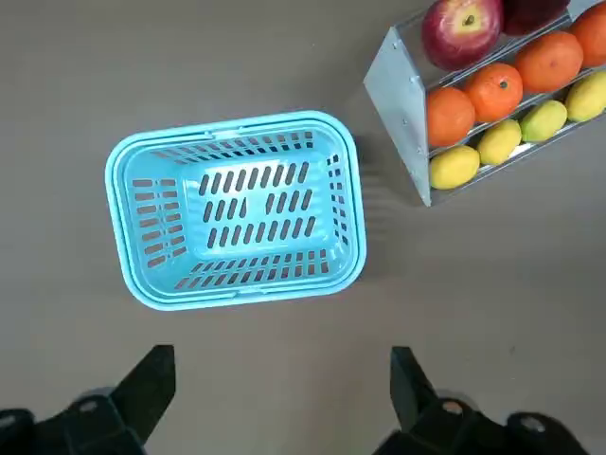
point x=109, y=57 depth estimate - 61.8 centimetres
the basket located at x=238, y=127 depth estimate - 45.5 centimetres
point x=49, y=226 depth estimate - 65.8 centimetres
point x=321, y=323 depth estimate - 67.0 centimetres
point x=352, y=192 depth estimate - 46.0 centimetres
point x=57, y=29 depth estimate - 61.5 centimetres
